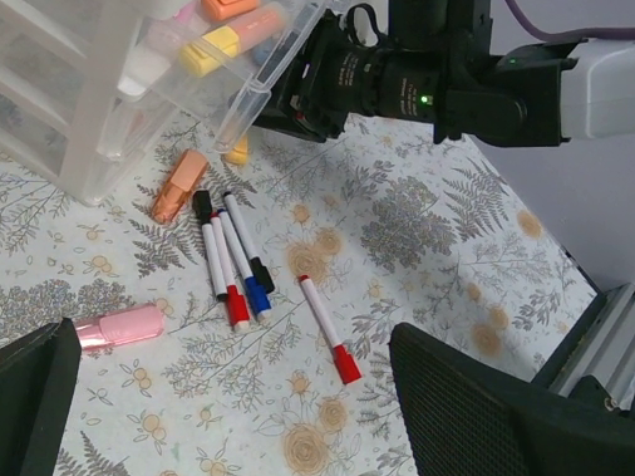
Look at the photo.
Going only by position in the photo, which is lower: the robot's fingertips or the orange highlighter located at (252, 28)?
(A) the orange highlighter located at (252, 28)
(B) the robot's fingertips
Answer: B
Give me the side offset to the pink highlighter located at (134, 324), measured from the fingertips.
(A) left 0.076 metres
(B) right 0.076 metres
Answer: A
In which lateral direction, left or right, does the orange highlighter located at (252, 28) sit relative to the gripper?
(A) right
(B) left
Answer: A
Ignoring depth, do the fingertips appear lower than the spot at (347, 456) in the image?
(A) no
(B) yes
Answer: A
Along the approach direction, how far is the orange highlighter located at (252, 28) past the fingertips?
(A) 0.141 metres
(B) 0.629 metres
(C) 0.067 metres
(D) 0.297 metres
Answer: D
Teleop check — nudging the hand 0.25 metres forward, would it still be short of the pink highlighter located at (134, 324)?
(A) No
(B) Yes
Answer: A
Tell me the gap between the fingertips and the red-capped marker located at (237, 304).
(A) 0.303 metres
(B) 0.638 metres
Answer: A
